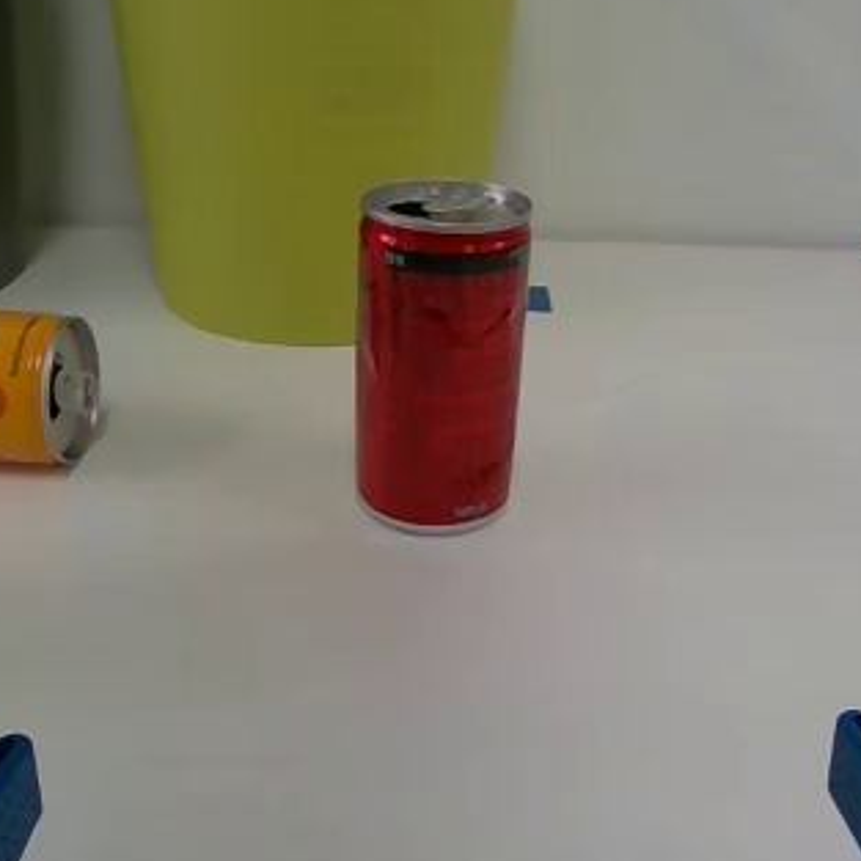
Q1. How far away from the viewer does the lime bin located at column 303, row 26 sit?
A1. 16.6 in

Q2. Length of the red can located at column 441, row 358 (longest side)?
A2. 4.4 in

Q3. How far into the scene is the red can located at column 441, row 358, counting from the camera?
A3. 12.6 in

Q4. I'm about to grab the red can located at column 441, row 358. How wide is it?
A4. 2.0 in

